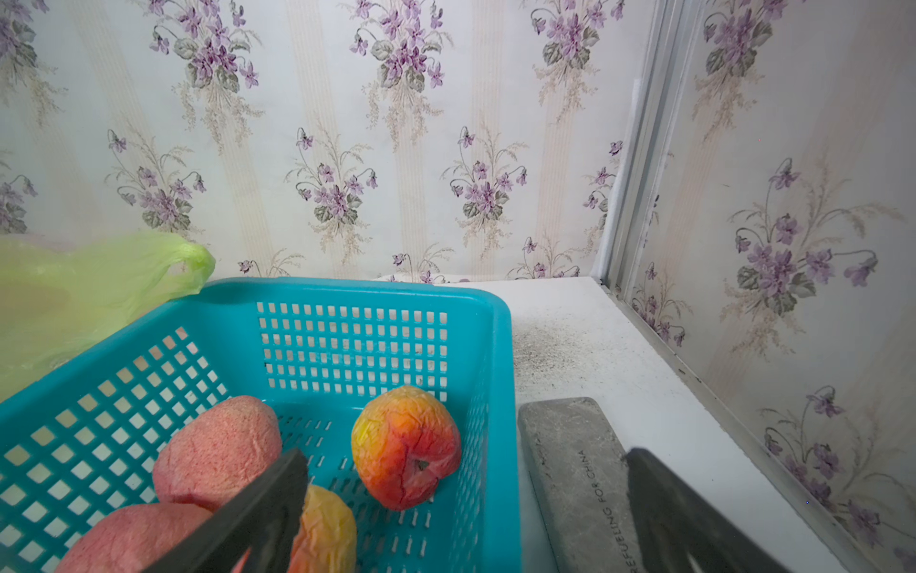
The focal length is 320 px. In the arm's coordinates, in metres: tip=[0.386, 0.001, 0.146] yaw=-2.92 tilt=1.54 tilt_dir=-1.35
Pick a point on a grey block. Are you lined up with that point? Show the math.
Grey block: at (574, 461)
Spot straight below the gripper: (465, 550)
Gap right in the picture ≈ 0.075 m
Gap up in the picture ≈ 0.084 m
Picture right, in the arm's axes = (cos(yaw), sin(yaw)) = (cos(-2.92), sin(-2.92)) = (-0.976, -0.220)
Picture up, in the arm's axes = (-sin(yaw), cos(yaw)) = (0.220, -0.976)
Move = gap right × picture right + gap up × picture up = 0.075 × (-0.976, -0.220) + 0.084 × (0.220, -0.976) = (-0.055, -0.098) m
Goal = tip + move = (0.386, 0.001) + (-0.055, -0.098) = (0.331, -0.097) m
Length of the move = √((-0.055)² + (-0.098)²) = 0.112 m
Lined up (within 0.02 m)? 0.112 ≥ 0.02, so no
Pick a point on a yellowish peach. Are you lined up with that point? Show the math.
Yellowish peach: at (326, 532)
Spot straight below the gripper: (465, 550)
Gap right in the picture ≈ -0.069 m
Gap up in the picture ≈ 0.025 m
Picture right, in the arm's axes = (cos(yaw), sin(yaw)) = (cos(-2.92), sin(-2.92)) = (-0.976, -0.220)
Picture up, in the arm's axes = (-sin(yaw), cos(yaw)) = (0.220, -0.976)
Move = gap right × picture right + gap up × picture up = -0.069 × (-0.976, -0.220) + 0.025 × (0.220, -0.976) = (0.073, -0.009) m
Goal = tip + move = (0.386, 0.001) + (0.073, -0.009) = (0.459, -0.008) m
Length of the move = √(0.073² + (-0.009)²) = 0.074 m
Lined up (within 0.02 m)? 0.074 ≥ 0.02, so no
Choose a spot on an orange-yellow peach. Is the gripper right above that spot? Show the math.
Orange-yellow peach: at (406, 445)
Spot straight below the gripper: (465, 550)
Gap right in the picture ≈ -0.037 m
Gap up in the picture ≈ 0.072 m
Picture right, in the arm's axes = (cos(yaw), sin(yaw)) = (cos(-2.92), sin(-2.92)) = (-0.976, -0.220)
Picture up, in the arm's axes = (-sin(yaw), cos(yaw)) = (0.220, -0.976)
Move = gap right × picture right + gap up × picture up = -0.037 × (-0.976, -0.220) + 0.072 × (0.220, -0.976) = (0.052, -0.062) m
Goal = tip + move = (0.386, 0.001) + (0.052, -0.062) = (0.438, -0.061) m
Length of the move = √(0.052² + (-0.062)²) = 0.081 m
Lined up (within 0.02 m)? 0.081 ≥ 0.02, so no
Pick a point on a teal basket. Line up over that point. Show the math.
Teal basket: at (346, 308)
Spot straight below the gripper: (465, 550)
Gap right in the picture ≈ -0.103 m
Gap up in the picture ≈ 0.174 m
Picture right, in the arm's axes = (cos(yaw), sin(yaw)) = (cos(-2.92), sin(-2.92)) = (-0.976, -0.220)
Picture up, in the arm's axes = (-sin(yaw), cos(yaw)) = (0.220, -0.976)
Move = gap right × picture right + gap up × picture up = -0.103 × (-0.976, -0.220) + 0.174 × (0.220, -0.976) = (0.139, -0.147) m
Goal = tip + move = (0.386, 0.001) + (0.139, -0.147) = (0.525, -0.146) m
Length of the move = √(0.139² + (-0.147)²) = 0.202 m
Lined up to begin with (within 0.02 m)? 0.202 ≥ 0.02, so no
